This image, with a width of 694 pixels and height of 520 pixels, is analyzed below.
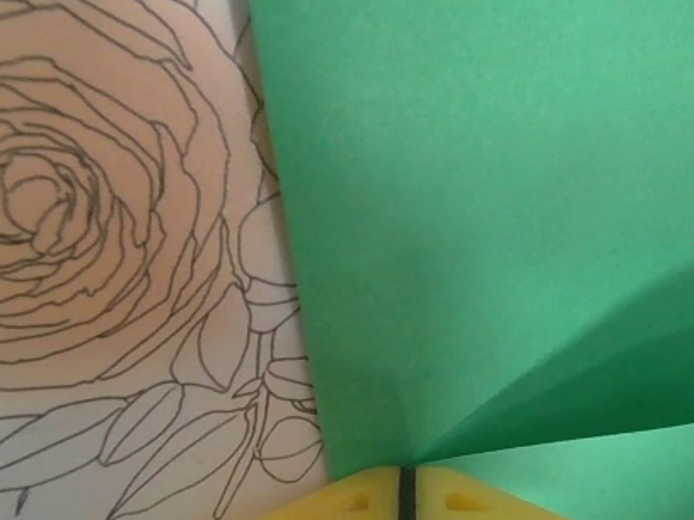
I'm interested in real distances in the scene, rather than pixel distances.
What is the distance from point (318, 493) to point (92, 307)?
3.6 centimetres

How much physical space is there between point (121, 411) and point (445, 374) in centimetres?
4.1

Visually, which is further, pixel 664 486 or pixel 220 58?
pixel 664 486

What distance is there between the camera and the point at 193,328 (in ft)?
0.23

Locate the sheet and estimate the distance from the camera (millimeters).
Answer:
(524,154), 83 millimeters

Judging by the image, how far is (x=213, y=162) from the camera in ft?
0.21

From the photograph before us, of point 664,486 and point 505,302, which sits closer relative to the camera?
point 505,302

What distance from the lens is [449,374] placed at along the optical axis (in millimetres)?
90

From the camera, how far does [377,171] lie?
0.07 metres

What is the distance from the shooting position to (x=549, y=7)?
7.8 cm

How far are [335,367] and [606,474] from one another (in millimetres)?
66

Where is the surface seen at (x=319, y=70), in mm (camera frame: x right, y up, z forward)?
(-3, 19, 67)

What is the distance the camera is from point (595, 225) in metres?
0.09

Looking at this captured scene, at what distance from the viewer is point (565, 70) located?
0.269 feet

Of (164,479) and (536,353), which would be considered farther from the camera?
(536,353)

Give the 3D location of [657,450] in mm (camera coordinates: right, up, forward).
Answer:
(59, -36, 122)

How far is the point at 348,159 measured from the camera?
72 mm

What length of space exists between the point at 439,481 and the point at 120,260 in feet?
0.16
